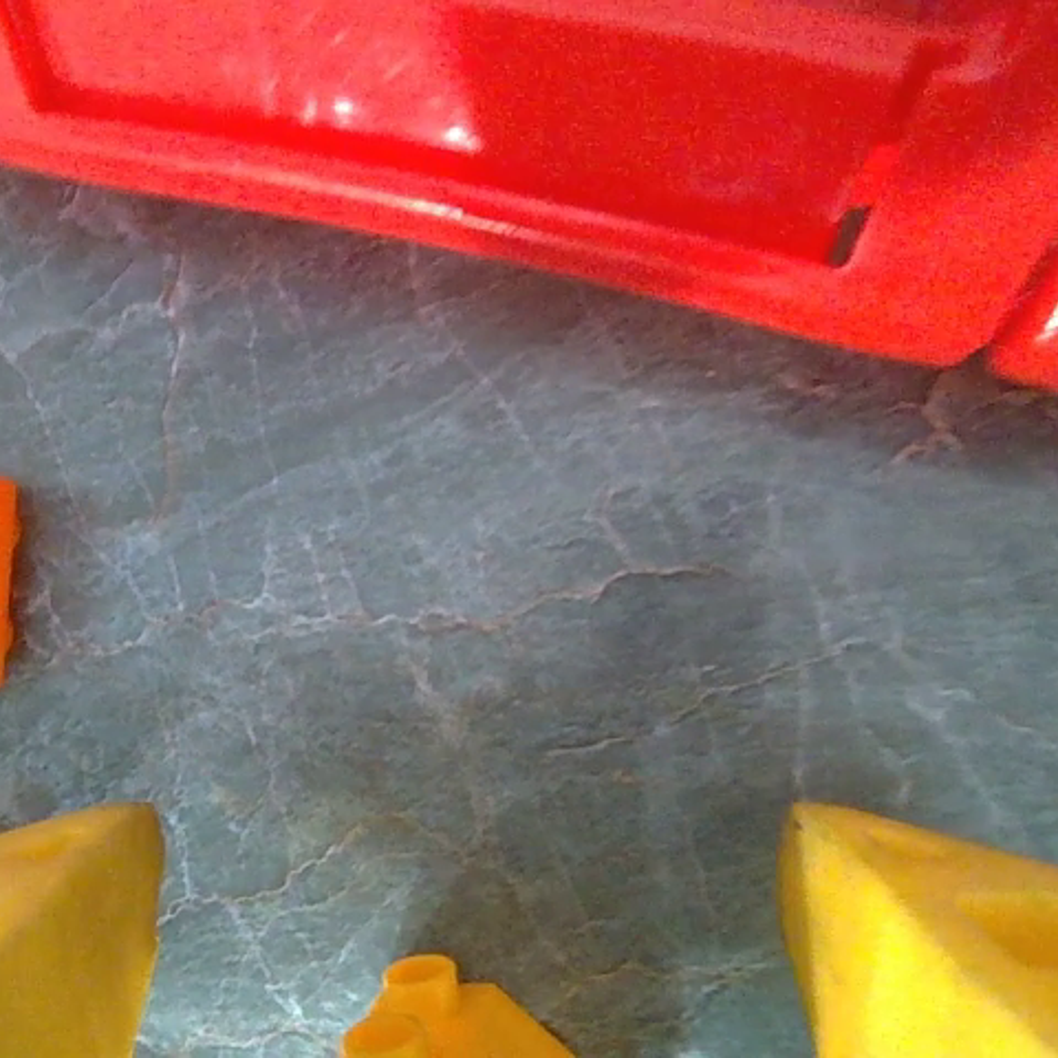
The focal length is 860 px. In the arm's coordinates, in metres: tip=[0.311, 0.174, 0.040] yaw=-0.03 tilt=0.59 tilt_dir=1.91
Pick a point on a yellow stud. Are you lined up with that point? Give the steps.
Yellow stud: pixel (426, 1019)
Spot straight below the gripper: (511, 797)
Error right in the image: about -0.009 m
Error up in the image: about -0.026 m
Image right, in the arm's axes = (cos(yaw), sin(yaw)) = (cos(-0.03), sin(-0.03)) = (1.000, -0.030)
Image up, in the arm's axes = (-sin(yaw), cos(yaw)) = (0.030, 1.000)
Move = error right * image right + error up * image up = -0.009 * (1.000, -0.030) + (-0.026) * (0.030, 1.000) = (-0.010, -0.026) m
New position = tip + move = (0.311, 0.174) + (-0.010, -0.026) = (0.301, 0.148) m
Distance to move = sqrt((-0.010)^2 + (-0.026)^2) = 0.028 m
Lined up (within 0.02 m)? 0.028 >= 0.02, so no
